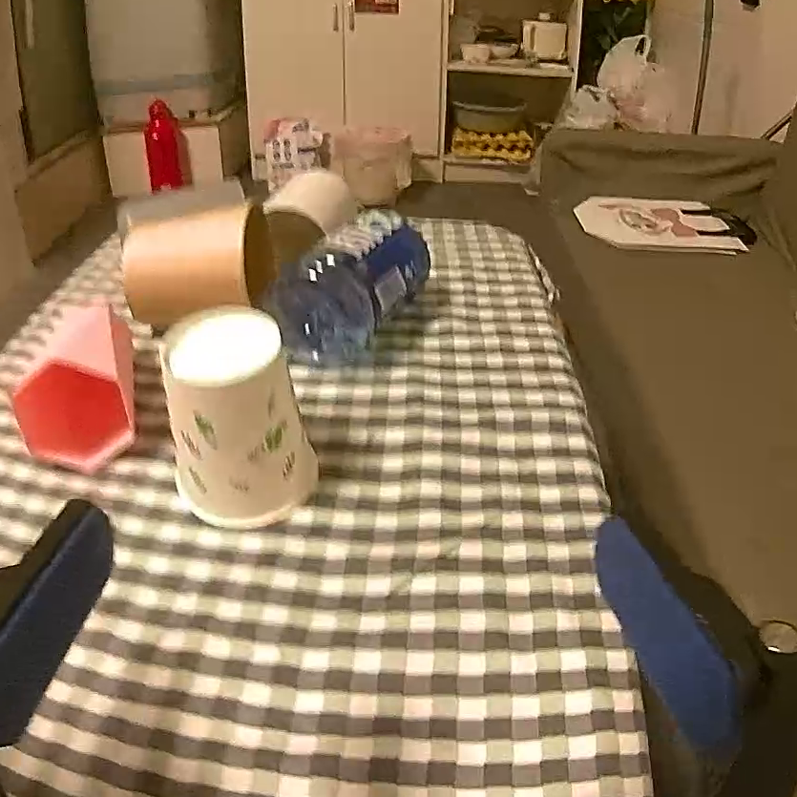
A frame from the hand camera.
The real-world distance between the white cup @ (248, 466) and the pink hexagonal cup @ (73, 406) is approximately 4.2 inches.
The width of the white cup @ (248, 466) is 2.2 inches.
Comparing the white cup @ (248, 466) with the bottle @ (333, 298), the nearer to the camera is the white cup.
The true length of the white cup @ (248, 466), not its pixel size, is 4.0 inches.
